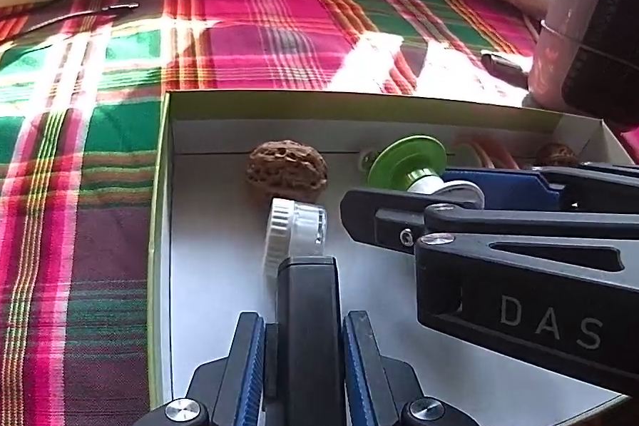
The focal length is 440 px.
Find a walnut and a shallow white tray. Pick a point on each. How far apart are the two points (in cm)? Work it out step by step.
Walnut: at (288, 169), depth ≈ 16.0 cm
Shallow white tray: at (444, 371), depth ≈ 14.4 cm
Gap in the image plane ≈ 9.1 cm
Depth gap = 16.0 - 14.4 = 1.6 cm
Total distance = √(gap in the image plane² + depth gap²) = √(9.1² + 1.6²) = 9.2 cm
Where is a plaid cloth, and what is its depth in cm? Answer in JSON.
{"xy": [31, 242], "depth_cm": 15.2}
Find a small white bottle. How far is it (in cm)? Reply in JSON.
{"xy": [295, 228], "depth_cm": 14.2}
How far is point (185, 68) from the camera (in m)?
0.233
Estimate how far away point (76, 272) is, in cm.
14.7
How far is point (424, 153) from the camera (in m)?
0.159
